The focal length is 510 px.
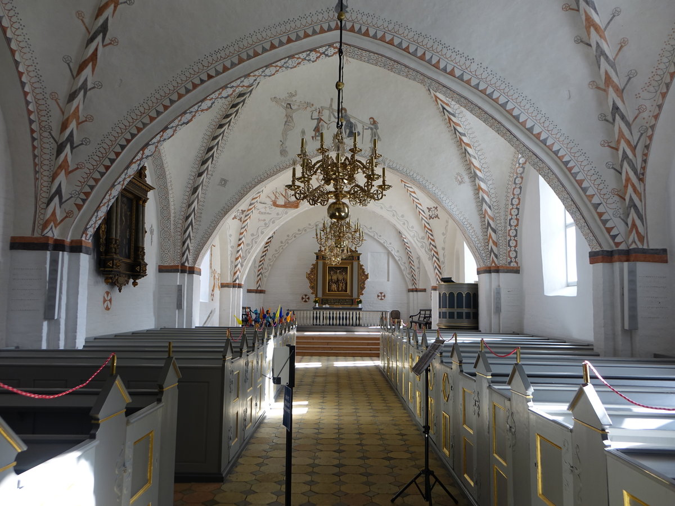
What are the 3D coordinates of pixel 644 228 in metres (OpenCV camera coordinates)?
(3.93, -0.31, 6.51)

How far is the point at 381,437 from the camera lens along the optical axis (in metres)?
5.77

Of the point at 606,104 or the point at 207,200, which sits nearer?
the point at 606,104

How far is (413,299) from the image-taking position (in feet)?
67.1

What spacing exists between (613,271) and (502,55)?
3.16m

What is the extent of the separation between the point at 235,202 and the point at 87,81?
5021 mm

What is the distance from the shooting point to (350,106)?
10.1 m

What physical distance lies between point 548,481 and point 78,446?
6.75 ft

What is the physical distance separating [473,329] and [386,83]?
5816 millimetres

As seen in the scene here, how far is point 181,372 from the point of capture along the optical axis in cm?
421

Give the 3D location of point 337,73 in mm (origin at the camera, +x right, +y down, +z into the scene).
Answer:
(5, -3269, 9258)

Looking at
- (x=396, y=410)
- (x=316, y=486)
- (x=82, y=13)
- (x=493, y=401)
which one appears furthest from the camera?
(x=396, y=410)

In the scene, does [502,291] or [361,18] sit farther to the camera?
[502,291]

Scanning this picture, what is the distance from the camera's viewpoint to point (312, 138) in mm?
10250

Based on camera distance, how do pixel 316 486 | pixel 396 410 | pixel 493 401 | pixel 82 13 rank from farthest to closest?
1. pixel 396 410
2. pixel 82 13
3. pixel 316 486
4. pixel 493 401

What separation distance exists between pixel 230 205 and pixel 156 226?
1611 millimetres

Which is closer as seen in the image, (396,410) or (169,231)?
(396,410)

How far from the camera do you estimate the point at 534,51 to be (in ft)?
20.7

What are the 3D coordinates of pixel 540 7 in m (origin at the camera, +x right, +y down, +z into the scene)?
(2.37, -2.86, 5.94)

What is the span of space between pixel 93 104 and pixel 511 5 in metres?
5.20

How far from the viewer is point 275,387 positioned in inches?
332

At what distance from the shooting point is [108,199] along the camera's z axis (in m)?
6.64

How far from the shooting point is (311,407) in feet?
24.1
